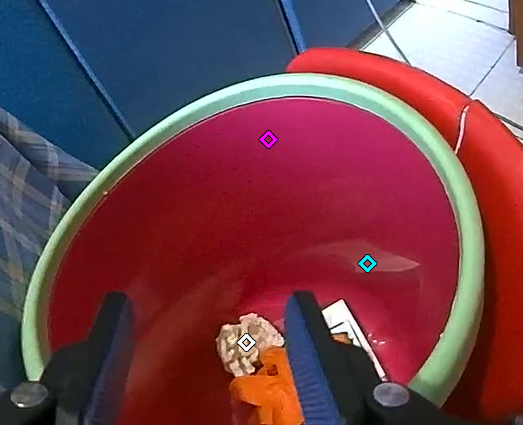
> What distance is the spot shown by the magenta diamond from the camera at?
12.8 inches.
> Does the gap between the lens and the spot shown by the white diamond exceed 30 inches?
No.
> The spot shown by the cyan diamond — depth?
15.5 inches.
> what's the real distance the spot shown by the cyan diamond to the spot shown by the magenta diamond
5.6 inches.
